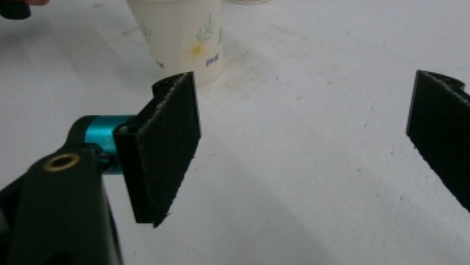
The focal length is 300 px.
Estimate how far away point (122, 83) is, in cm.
25.4
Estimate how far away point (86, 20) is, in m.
0.341
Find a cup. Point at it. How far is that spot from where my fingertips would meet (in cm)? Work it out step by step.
Where the fingertips would meet: pixel (303, 124), depth ≈ 11.2 cm
Cup: pixel (172, 6), depth ≈ 19.2 cm
Forward = object depth - fingertip depth = 19.2 - 11.2 = 8.0 cm
Right of the fingertips ≈ -7.7 cm
Down from the fingertips ≈ -7.1 cm
Straight-line distance = √(forward² + right² + down²) = √(8.0² + (-7.7)² + (-7.1)²) = 13.2 cm
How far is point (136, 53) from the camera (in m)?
0.288
